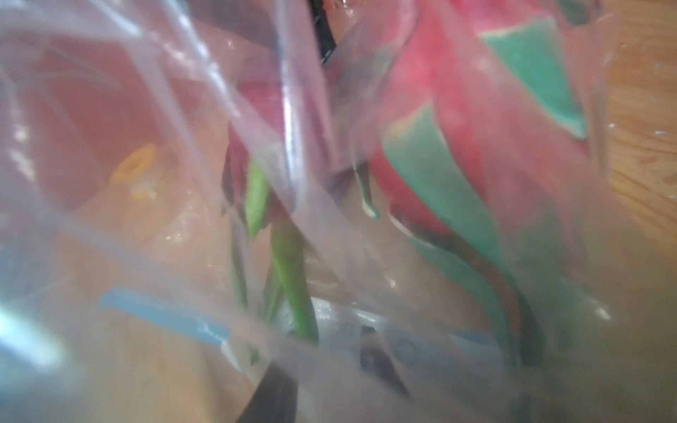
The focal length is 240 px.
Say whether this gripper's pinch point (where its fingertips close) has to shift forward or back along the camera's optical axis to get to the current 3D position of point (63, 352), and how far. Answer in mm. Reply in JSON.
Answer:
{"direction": "forward", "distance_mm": 86}

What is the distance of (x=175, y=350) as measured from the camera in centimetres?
15.1

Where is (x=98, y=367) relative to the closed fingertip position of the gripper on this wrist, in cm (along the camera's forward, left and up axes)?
(6.7, 16.0, -5.3)

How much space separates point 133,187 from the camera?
297 mm

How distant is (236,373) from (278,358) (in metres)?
0.069

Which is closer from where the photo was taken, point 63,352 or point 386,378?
point 386,378

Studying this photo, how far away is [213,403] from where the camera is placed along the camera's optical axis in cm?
12.7

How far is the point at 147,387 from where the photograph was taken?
0.143 meters

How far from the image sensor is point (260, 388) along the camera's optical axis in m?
0.065

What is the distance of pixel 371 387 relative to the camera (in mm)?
108

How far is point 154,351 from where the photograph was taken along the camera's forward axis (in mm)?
156

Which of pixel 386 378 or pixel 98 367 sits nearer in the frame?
pixel 386 378

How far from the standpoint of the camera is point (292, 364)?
0.256ft

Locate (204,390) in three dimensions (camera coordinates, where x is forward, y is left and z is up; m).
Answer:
(0.132, 0.071, -0.095)

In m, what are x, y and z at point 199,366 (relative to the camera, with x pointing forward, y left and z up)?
(0.140, 0.079, -0.089)

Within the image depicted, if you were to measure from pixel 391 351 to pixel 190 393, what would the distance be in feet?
0.377

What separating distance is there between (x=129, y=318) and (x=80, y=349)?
0.040 m

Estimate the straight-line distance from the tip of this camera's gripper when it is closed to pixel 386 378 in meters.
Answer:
0.028

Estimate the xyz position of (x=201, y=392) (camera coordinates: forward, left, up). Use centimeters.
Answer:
(13.1, 7.2, -9.7)

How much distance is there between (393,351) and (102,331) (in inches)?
8.51

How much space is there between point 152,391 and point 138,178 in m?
0.254

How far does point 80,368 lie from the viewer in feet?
0.549

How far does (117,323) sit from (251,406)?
0.622ft
